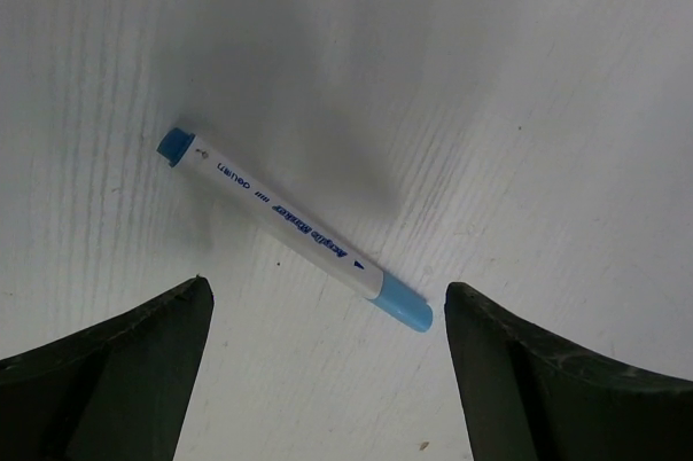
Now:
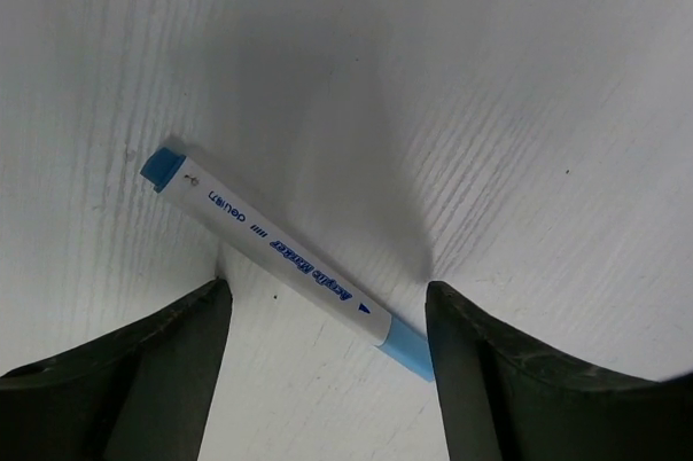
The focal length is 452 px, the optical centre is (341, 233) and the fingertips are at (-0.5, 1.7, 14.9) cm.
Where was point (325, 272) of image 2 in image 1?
[322, 233]
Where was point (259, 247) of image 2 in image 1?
[264, 211]
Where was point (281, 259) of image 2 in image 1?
[283, 222]
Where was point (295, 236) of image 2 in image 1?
[292, 202]
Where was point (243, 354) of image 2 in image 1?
[252, 323]
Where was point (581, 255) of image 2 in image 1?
[541, 203]
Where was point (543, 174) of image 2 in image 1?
[501, 131]
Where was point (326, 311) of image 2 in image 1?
[325, 270]
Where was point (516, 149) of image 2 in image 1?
[475, 110]
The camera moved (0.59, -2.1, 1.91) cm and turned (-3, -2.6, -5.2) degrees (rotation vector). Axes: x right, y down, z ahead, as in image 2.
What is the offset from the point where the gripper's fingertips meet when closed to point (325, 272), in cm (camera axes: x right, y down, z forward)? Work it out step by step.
Same point in image 1: (322, 233)
Lens distortion: small
Without the rotation = (322, 233) rotated by (3, 2.6, 5.2) degrees = (344, 209)
Disparity in y = 209 - 272 = -63 px
Pixels from centre = 209 - 233 = -24 px
Depth = (focal length * move down - pixels from centre * move ahead) / disparity = (452 * (-2.1) - (-24) * 1.91) / (-63) = (-949.2 - (-45.84)) / (-63) = -903.36 / (-63) = 14.3 cm
Right of the camera = (x - centre x) * depth / focal length = (325 - 341) * 14.3 / 452 = -0.5 cm
Down from the camera = (y - centre y) * depth / focal length = (272 - 233) * 14.3 / 452 = 1.2 cm
From the fingertips = (right, down, depth) - fingertips = (-0.5, 1.2, 14.3) - (-0.5, 1.7, 14.9) = (0.0, -0.5, -0.6) cm
Would closing now pinch that exact spot? yes
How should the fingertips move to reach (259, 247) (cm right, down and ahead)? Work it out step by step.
Same point in image 1: (264, 211)
Lens distortion: small
Without the rotation = (264, 211) rotated by (3, 2.6, 5.2) degrees = (288, 181)
Disparity in y = 181 - 247 = -66 px
Pixels from centre = 181 - 233 = -52 px
Depth = (focal length * move down - pixels from centre * move ahead) / disparity = (452 * (-2.1) - (-52) * 1.91) / (-66) = (-949.2 - (-99.32)) / (-66) = -849.88 / (-66) = 12.9 cm
Right of the camera = (x - centre x) * depth / focal length = (259 - 341) * 12.9 / 452 = -2.3 cm
Down from the camera = (y - centre y) * depth / focal length = (247 - 233) * 12.9 / 452 = 0.4 cm
From the fingertips = (right, down, depth) - fingertips = (-2.3, 0.4, 12.9) - (-0.5, 1.7, 14.9) = (-1.8, -1.3, -2.0) cm
Would closing now pinch that exact spot? no
